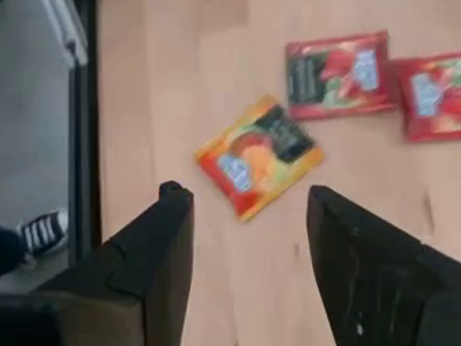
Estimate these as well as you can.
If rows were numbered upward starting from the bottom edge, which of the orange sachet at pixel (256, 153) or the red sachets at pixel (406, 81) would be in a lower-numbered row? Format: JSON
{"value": "the orange sachet"}
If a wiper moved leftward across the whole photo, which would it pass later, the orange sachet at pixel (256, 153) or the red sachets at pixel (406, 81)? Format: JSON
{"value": "the orange sachet"}
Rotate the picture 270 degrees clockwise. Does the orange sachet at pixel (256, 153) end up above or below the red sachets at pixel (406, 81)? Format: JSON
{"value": "below"}
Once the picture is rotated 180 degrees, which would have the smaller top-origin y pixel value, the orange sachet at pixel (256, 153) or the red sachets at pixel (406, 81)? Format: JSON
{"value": "the orange sachet"}
